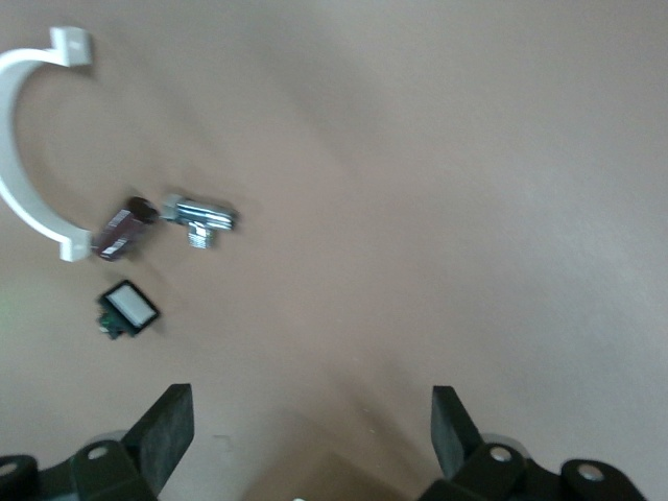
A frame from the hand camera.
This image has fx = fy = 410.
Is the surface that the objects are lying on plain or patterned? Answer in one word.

Plain

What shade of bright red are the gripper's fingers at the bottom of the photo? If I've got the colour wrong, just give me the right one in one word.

Black

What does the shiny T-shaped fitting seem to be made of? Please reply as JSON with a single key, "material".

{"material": "metal"}

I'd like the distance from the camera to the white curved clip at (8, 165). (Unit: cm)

36.7 centimeters from the camera.

